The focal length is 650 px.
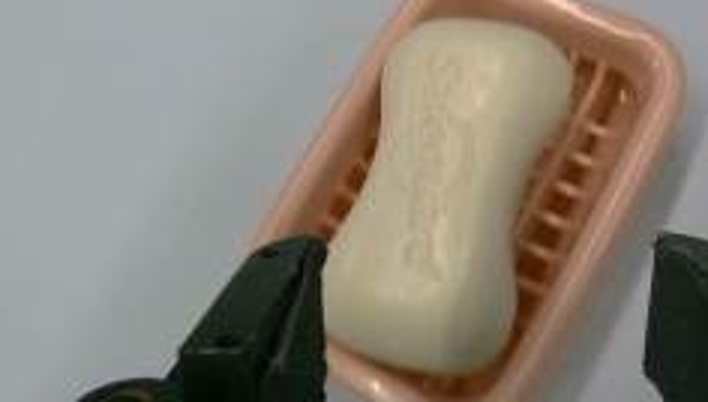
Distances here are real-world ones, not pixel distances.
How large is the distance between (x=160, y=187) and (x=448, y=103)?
0.408ft

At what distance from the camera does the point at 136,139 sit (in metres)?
0.258

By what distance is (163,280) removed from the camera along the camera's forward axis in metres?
0.233

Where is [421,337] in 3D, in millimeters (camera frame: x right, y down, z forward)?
(17, 33, 156)

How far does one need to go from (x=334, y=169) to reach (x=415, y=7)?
5.5cm

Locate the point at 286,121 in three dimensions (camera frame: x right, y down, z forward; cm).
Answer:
(-2.3, -2.8, 24.0)

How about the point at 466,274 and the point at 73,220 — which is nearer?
the point at 466,274

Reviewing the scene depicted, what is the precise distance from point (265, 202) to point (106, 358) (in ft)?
0.246

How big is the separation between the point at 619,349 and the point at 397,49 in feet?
0.347

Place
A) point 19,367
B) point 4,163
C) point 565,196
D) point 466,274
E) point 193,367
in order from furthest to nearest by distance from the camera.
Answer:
point 4,163, point 19,367, point 565,196, point 466,274, point 193,367

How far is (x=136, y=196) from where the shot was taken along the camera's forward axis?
0.818 feet

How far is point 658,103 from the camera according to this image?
6.51 inches

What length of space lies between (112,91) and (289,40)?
0.245 ft

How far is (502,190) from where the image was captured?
0.160m

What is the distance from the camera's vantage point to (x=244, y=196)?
0.234 meters

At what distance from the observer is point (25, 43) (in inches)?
11.63

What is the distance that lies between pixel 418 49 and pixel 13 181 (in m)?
0.179

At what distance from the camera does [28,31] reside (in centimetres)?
29.7

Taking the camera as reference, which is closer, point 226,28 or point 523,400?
point 523,400

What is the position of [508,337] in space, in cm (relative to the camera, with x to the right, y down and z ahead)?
(4.0, 3.5, 16.2)

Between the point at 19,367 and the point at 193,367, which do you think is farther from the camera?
the point at 19,367

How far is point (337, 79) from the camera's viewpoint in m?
0.239

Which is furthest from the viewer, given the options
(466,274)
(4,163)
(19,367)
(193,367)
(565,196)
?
(4,163)
